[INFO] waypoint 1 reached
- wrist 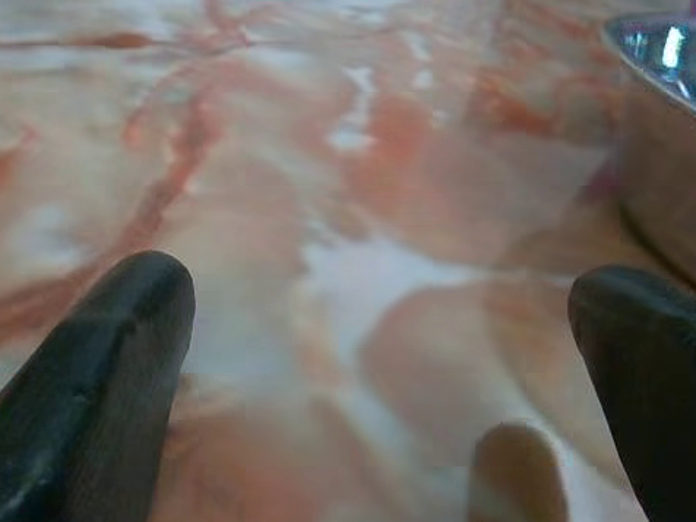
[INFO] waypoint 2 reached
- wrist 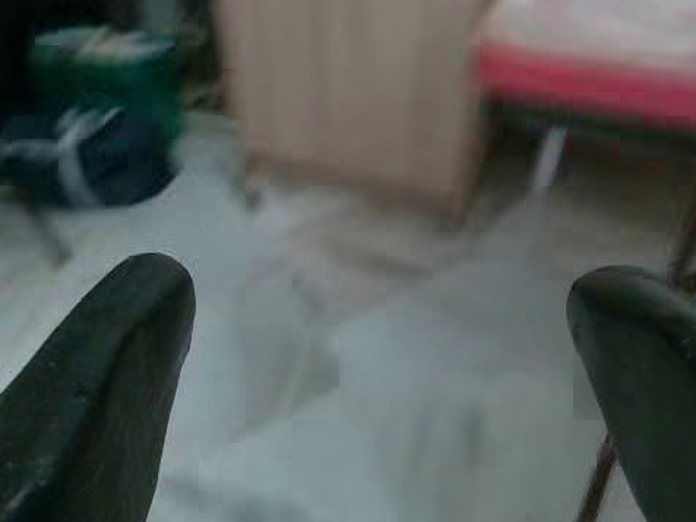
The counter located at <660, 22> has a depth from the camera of 31.1 cm.
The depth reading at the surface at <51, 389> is 6.4 cm.
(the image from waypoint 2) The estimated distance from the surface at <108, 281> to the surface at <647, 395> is 7.8 cm.
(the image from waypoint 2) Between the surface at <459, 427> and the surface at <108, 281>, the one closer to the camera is the surface at <108, 281>.
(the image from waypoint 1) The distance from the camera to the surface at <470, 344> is 12.9 cm.
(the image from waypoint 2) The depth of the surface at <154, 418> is 8.5 cm.
